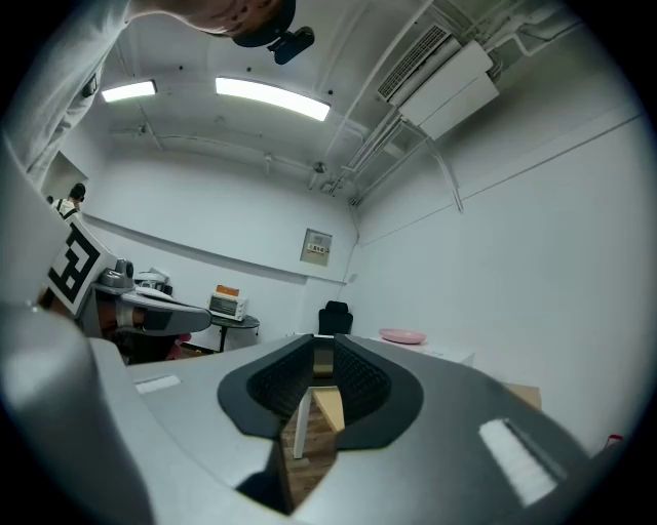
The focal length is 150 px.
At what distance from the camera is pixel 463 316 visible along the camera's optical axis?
0.906 meters

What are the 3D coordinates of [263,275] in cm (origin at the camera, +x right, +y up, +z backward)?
(-93.7, -25.3, -218.1)

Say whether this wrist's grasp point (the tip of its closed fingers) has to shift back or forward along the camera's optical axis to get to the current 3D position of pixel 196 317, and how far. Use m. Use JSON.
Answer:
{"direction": "forward", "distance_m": 0.024}

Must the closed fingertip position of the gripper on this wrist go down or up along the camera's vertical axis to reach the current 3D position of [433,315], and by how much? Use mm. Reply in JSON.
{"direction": "down", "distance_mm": 450}

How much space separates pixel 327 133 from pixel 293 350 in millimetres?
2456

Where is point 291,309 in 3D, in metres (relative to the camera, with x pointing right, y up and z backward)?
(-0.543, -0.776, -2.252)

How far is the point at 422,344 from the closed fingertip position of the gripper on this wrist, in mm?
798

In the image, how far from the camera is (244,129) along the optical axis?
172.3 cm

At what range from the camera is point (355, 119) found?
152.9 cm

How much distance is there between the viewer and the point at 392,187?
204.4 centimetres

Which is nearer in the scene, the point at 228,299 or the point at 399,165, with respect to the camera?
the point at 228,299

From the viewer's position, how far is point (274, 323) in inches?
83.91

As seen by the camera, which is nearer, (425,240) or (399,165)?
(425,240)

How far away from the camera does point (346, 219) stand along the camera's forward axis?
275.9cm

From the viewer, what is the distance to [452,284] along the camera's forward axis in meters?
1.062

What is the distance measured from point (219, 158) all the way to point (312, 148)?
162.5 centimetres

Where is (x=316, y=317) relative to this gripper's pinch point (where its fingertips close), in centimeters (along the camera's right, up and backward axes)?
(-15.0, -87.7, -222.3)

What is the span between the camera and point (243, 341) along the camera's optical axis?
1.913 meters

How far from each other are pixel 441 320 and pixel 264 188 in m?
2.859

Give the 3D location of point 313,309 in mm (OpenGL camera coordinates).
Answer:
(-205, -797, -2336)

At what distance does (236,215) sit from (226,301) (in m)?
1.274

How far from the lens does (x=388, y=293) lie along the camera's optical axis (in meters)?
1.746

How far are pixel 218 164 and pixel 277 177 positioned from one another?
1063 millimetres

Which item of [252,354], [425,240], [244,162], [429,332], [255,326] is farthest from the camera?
[244,162]

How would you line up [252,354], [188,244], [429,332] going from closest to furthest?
[252,354]
[429,332]
[188,244]

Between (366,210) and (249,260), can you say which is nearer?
(249,260)

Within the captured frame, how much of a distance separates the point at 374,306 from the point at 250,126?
3066mm
